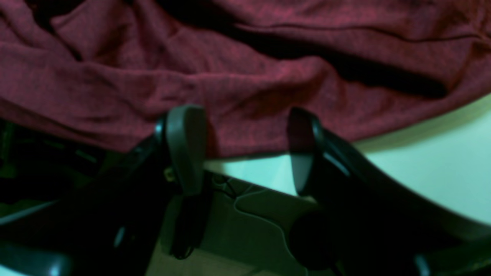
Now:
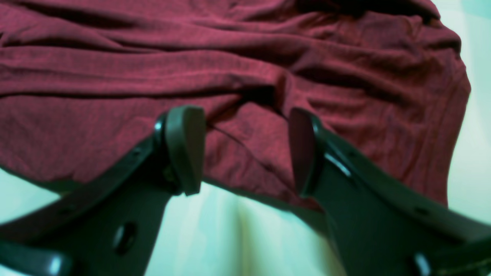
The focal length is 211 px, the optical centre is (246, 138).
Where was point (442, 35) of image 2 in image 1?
out of view
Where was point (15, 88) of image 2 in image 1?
out of view
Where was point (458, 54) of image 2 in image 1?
out of view
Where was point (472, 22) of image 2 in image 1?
out of view
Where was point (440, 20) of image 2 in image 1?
out of view
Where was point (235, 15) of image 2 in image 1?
out of view
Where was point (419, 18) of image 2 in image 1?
out of view
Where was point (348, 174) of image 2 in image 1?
on the gripper
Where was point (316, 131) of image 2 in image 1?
on the gripper
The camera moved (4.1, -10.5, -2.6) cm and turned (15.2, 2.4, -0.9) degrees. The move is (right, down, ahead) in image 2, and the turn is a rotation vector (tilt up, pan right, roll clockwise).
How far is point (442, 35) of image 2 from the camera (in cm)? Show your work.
In image 1: out of view, so can't triangulate
Depth by eye ≈ 19.1 cm
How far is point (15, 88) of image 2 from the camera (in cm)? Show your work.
In image 1: out of view, so can't triangulate
Depth by eye ≈ 15.8 cm
